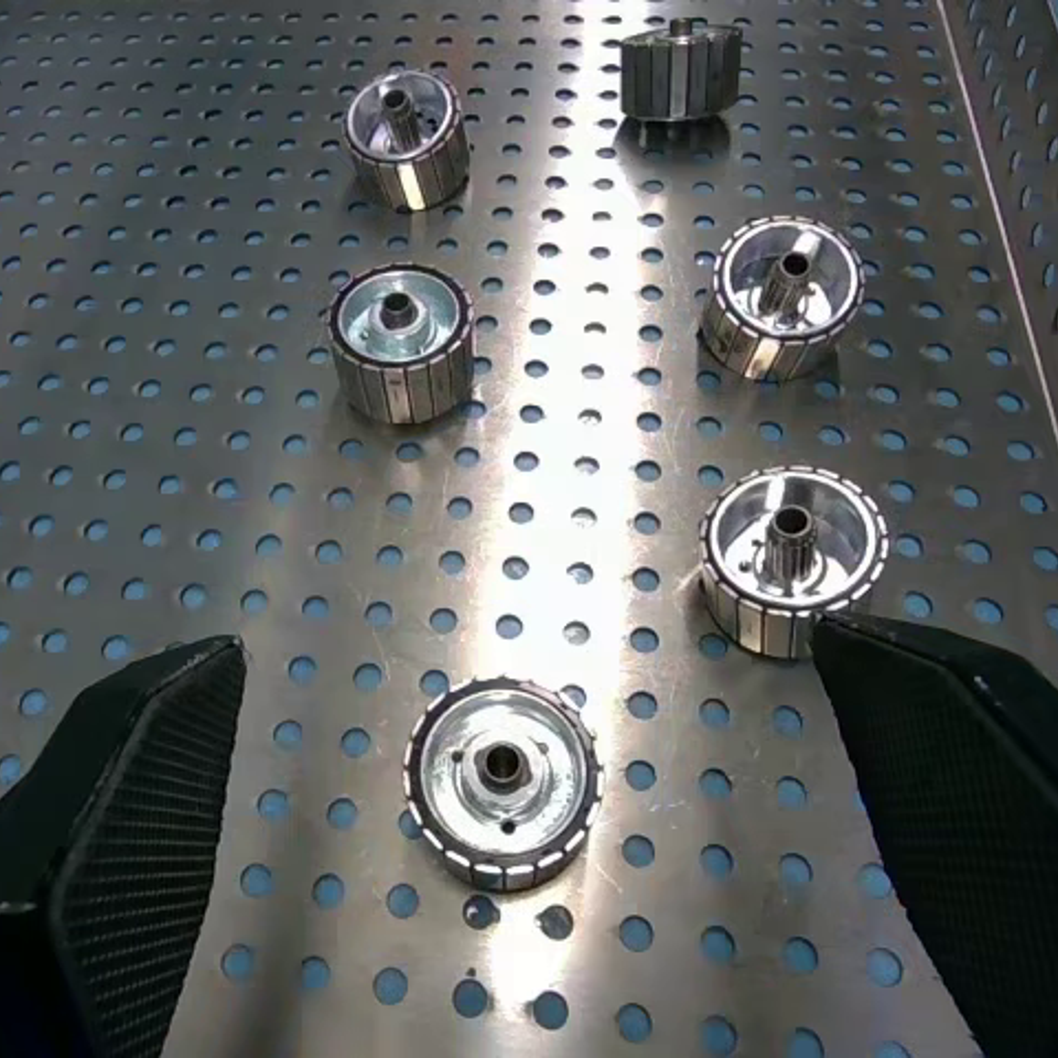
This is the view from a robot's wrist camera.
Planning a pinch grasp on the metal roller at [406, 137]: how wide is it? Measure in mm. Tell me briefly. A gripper closing on the metal roller at [406, 137] needs an opening of about 35 mm.
